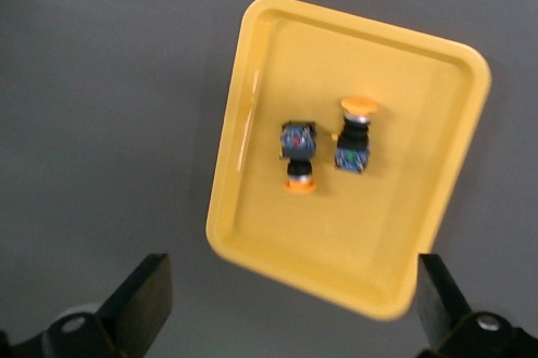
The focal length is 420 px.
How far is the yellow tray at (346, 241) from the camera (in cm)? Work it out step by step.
Real size ≈ 26.4 cm
Edges: (225, 117), (450, 191)
Size in pixels = √((450 - 225)² + (191 - 117)²) = 237 px
Depth = focal length × real size / size in pixels = 420 × 26.4 / 237 = 46.8 cm
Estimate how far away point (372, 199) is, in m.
0.495
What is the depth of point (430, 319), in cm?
13.0
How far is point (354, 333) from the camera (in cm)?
54.4
